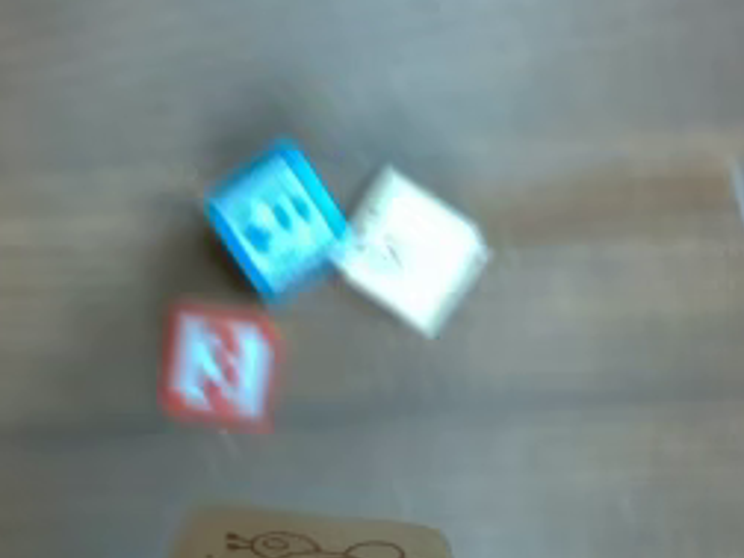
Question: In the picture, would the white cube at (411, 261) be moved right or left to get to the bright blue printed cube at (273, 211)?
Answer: Left

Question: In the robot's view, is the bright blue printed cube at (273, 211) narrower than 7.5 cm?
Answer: Yes

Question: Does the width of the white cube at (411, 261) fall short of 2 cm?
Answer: No

